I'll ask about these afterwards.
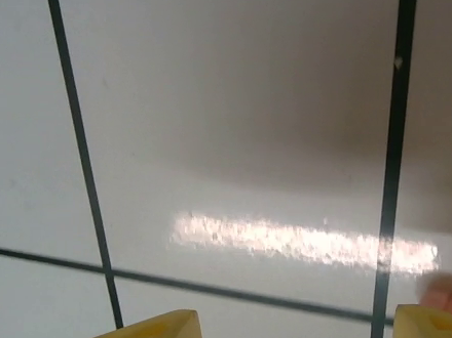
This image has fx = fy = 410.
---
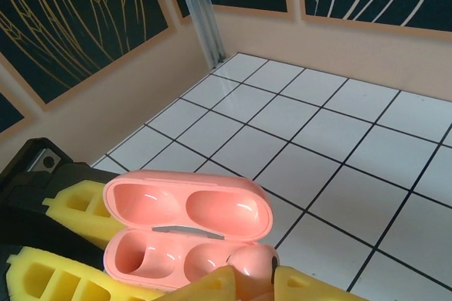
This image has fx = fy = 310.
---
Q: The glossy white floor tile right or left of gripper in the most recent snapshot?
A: right
